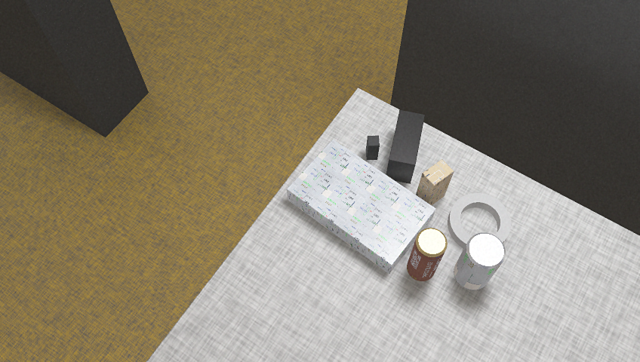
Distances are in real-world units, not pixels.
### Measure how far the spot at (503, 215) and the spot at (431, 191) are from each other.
155 millimetres

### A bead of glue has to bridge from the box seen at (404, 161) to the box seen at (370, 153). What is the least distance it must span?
23 millimetres

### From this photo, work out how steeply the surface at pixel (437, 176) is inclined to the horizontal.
1°

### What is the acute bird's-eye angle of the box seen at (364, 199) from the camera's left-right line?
39°

